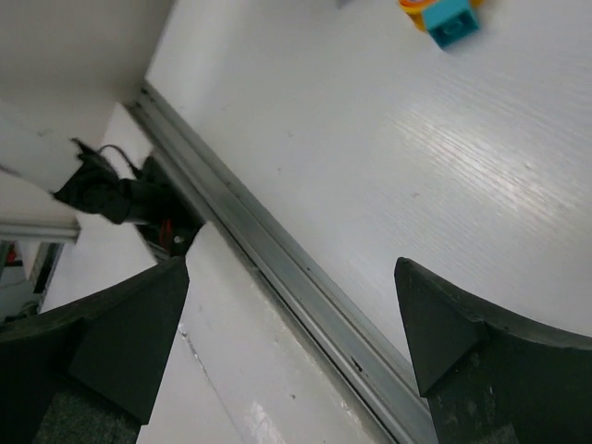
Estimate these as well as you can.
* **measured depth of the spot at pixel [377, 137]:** 0.33 metres
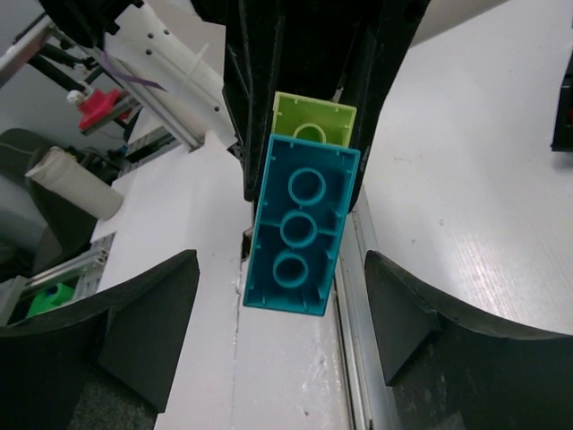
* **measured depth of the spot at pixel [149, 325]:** 0.10 metres
